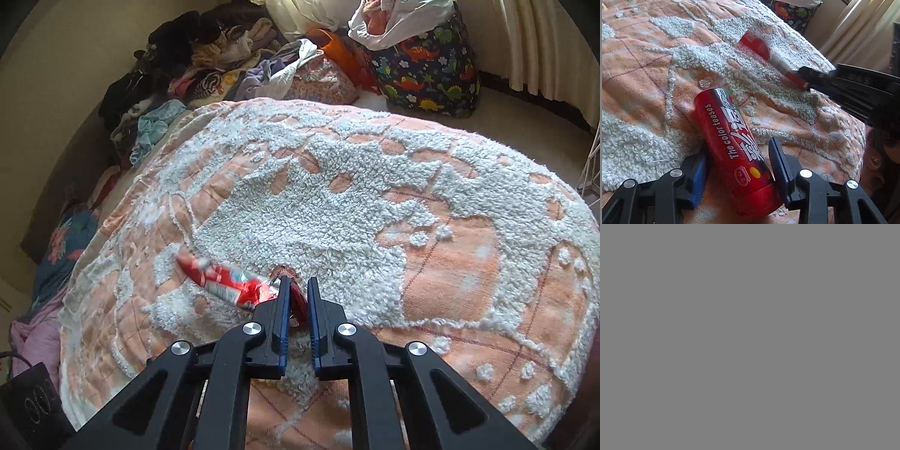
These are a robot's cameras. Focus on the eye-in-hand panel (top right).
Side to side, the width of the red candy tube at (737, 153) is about 0.027 metres.
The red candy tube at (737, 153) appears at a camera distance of 0.089 metres.
